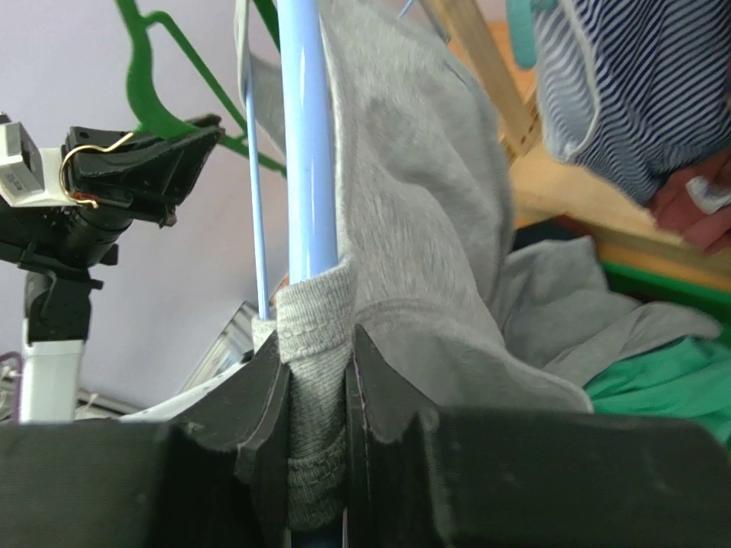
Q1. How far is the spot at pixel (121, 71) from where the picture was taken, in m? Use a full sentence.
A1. The spot at pixel (121, 71) lies at roughly 0.715 m from the camera.

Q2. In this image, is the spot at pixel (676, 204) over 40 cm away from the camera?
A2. yes

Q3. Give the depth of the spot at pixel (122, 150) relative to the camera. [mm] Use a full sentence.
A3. The spot at pixel (122, 150) lies at roughly 396 mm from the camera.

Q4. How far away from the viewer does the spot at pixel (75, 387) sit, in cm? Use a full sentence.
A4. Along the camera's viewing axis, the spot at pixel (75, 387) is 49.7 cm out.

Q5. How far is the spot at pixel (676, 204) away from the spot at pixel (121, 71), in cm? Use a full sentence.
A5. distance from the spot at pixel (676, 204) to the spot at pixel (121, 71) is roughly 75.7 cm

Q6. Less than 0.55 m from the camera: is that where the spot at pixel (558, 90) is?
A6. yes

